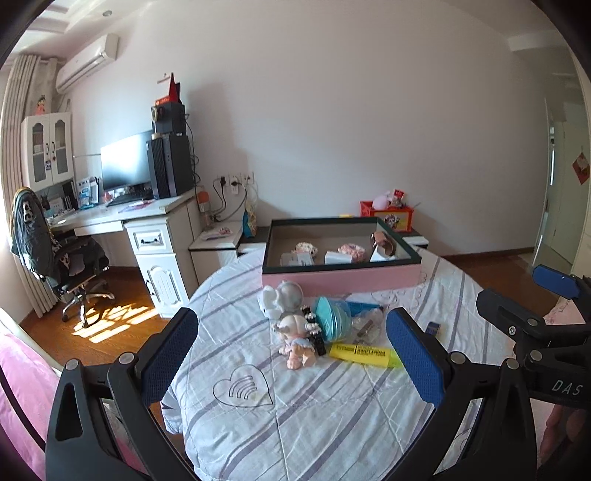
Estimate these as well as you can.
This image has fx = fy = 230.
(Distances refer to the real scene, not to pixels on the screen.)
Question: How far is the point at (232, 130) from the point at (444, 99)?
Answer: Roughly 1.65 meters.

Question: How far is the point at (365, 171) from the point at (469, 177)?
Answer: Roughly 1.02 meters.

Question: How far is the point at (376, 283) from the point at (259, 161)?
Answer: Roughly 1.28 meters.

Question: am i right that the point at (365, 171) is further from camera than the point at (235, 283)
(yes/no)
Answer: Yes.

Question: How far into the scene is the point at (376, 283), counting from the camera?
Answer: That's 0.37 meters.

